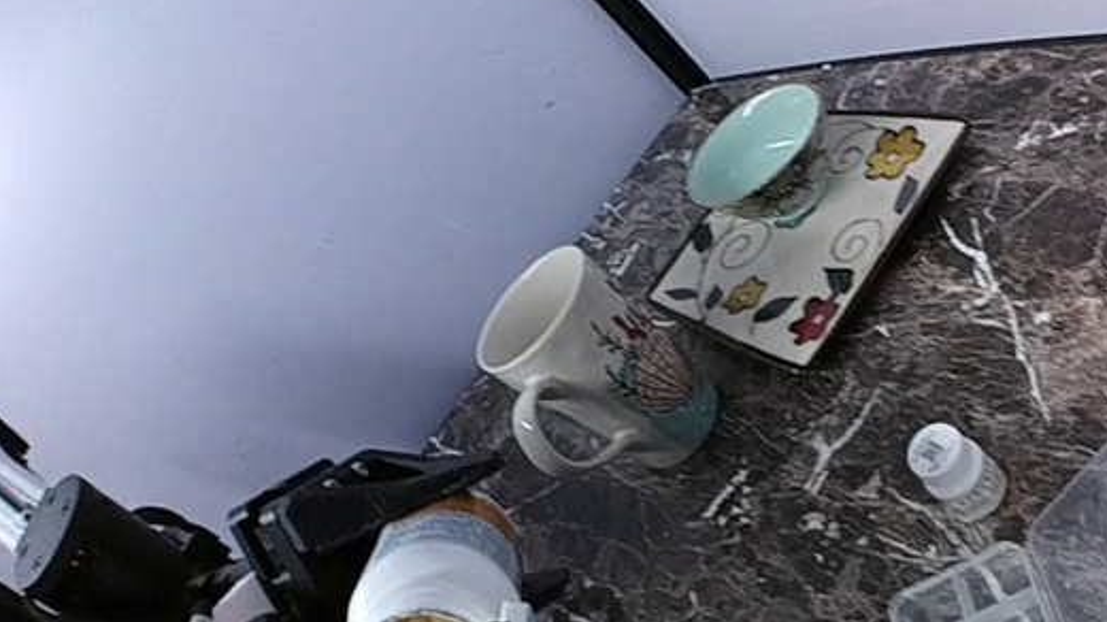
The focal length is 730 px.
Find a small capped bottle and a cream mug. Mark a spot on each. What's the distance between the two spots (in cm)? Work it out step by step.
Small capped bottle: pixel (950, 467), depth ≈ 27.6 cm
Cream mug: pixel (580, 358), depth ≈ 40.3 cm
Difference in the image plane ≈ 16.6 cm
Depth difference = 40.3 − 27.6 = 12.7 cm
Distance = √(difference in the image plane² + depth difference²) = √(16.6² + 12.7²) = 20.9 cm
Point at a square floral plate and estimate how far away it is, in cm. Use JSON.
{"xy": [814, 241], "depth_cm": 49.9}
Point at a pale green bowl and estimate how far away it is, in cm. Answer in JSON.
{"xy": [754, 143], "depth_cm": 55.2}
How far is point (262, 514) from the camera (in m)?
0.23
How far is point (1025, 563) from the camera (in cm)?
27.0
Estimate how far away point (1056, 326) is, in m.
0.33
